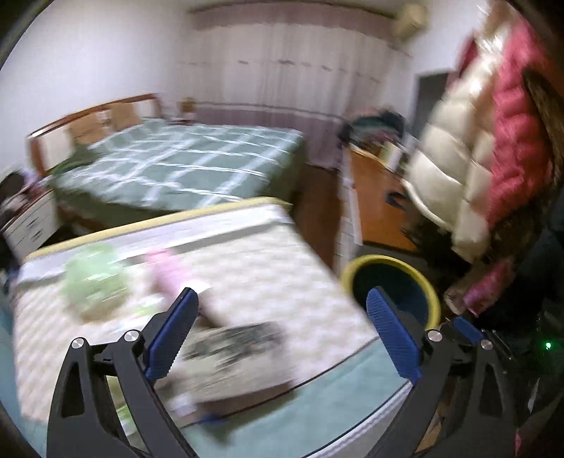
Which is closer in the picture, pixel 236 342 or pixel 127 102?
pixel 236 342

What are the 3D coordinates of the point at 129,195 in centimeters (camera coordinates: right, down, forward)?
(-72.5, -17.5, 85.1)

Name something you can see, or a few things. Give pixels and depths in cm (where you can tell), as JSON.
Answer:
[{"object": "green wrapper", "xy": [93, 282]}, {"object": "dark printed packet", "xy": [243, 338], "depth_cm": 20.1}, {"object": "green checked cover", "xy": [176, 166], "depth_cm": 112.8}, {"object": "wooden cabinet", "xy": [377, 208], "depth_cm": 96.5}]

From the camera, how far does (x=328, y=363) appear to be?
0.237 m

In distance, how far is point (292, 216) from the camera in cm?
195.0

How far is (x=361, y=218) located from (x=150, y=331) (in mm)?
909

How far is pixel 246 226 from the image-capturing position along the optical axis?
1.423 ft

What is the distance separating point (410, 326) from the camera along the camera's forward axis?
74 mm

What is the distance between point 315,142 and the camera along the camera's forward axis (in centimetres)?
281.2

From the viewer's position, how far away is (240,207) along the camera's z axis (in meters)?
0.468

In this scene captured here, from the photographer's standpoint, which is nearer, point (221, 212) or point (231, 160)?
point (221, 212)

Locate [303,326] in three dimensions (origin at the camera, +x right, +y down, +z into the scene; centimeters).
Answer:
(3.3, 13.1, 28.1)

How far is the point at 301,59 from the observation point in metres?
2.213

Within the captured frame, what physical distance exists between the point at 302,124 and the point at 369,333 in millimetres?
2951

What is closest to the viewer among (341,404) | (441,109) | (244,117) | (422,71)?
(341,404)

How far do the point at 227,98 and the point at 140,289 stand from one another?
10.659ft

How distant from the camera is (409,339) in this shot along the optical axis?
0.219 ft

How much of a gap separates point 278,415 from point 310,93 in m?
3.129
